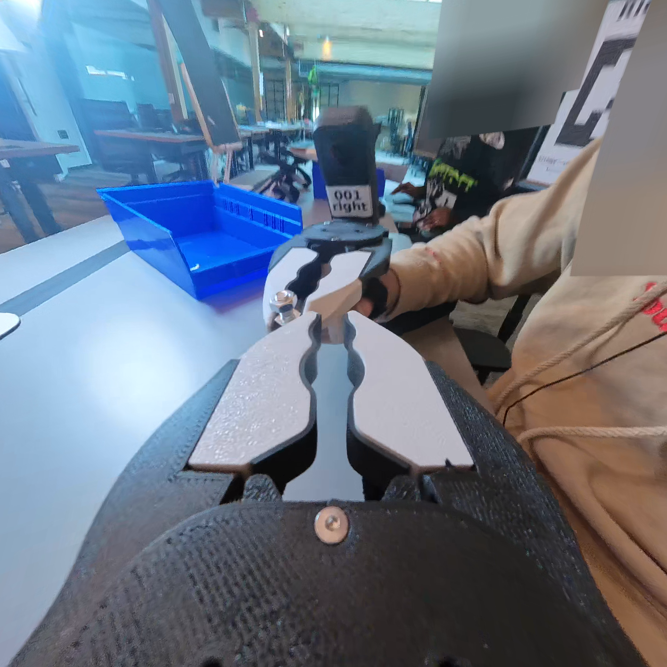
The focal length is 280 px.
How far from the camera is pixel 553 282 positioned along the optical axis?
0.349 m

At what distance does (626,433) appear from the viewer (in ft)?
0.595

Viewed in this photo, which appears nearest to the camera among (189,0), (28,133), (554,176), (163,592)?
(163,592)

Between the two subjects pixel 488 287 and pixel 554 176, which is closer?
pixel 488 287

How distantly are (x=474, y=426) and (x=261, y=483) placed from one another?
0.177ft

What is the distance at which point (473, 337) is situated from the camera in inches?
19.78

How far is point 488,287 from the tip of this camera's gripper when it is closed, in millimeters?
332

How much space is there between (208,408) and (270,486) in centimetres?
3.0

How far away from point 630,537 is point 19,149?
246.2 centimetres

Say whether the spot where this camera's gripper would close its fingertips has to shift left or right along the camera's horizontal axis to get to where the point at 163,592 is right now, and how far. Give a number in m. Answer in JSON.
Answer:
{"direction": "left", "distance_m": 0.025}

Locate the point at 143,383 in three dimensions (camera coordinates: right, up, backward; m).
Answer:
(-0.190, -0.050, -0.280)

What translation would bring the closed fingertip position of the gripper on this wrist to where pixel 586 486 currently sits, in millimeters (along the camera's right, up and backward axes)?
(177, -115, -51)

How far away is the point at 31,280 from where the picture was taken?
42.4cm

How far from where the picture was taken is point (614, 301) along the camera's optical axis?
9.00 inches

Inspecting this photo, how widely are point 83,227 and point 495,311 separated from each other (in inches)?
81.22

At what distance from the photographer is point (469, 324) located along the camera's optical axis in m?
1.737

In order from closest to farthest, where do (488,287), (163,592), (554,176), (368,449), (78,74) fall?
1. (163,592)
2. (368,449)
3. (488,287)
4. (554,176)
5. (78,74)

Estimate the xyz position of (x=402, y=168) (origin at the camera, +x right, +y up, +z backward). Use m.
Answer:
(0.253, 0.605, -1.026)

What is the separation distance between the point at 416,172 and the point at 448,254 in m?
1.108

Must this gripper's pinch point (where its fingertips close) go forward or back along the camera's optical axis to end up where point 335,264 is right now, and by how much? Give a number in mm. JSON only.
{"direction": "forward", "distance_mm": 57}

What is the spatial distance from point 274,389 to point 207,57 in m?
1.423

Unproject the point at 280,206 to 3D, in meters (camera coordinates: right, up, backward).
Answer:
(-0.094, 0.225, -0.496)

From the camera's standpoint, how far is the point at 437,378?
8.9cm

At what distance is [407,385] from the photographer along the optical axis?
8.6 cm

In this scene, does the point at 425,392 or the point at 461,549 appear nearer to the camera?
the point at 461,549

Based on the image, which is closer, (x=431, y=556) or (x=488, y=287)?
(x=431, y=556)

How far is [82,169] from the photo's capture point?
4576 mm
